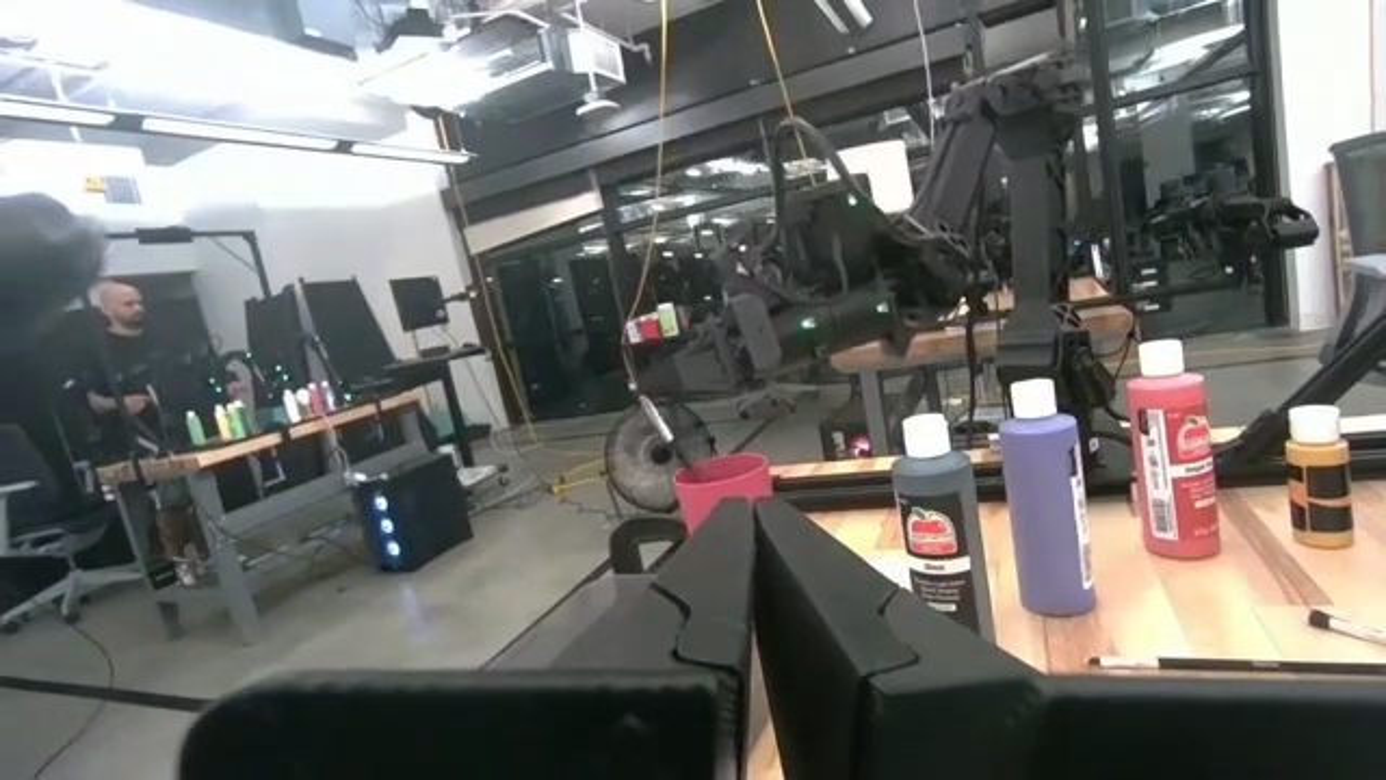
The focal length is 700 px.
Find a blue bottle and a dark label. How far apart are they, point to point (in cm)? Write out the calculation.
Blue bottle: pixel (1042, 447), depth ≈ 47.1 cm
Dark label: pixel (932, 512), depth ≈ 43.5 cm
Offset across the image ≈ 9.5 cm
Depth offset = 47.1 − 43.5 = 3.6 cm
Distance = √(offset across the image² + depth offset²) = √(9.5² + 3.6²) = 10.2 cm
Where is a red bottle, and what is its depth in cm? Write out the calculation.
Pixel: (1172, 434)
Edges: (1162, 340), (1182, 558)
Span in the image = √((1182 − 1162)² + (558 − 340)²) = 219 px
Actual span ≈ 16.3 cm
Depth = focal length × actual span ÷ span in the image = 700 × 16.3 ÷ 219 = 52.1 cm
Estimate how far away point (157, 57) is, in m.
3.536
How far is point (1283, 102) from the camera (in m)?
3.046
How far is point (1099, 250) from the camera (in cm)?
224.6
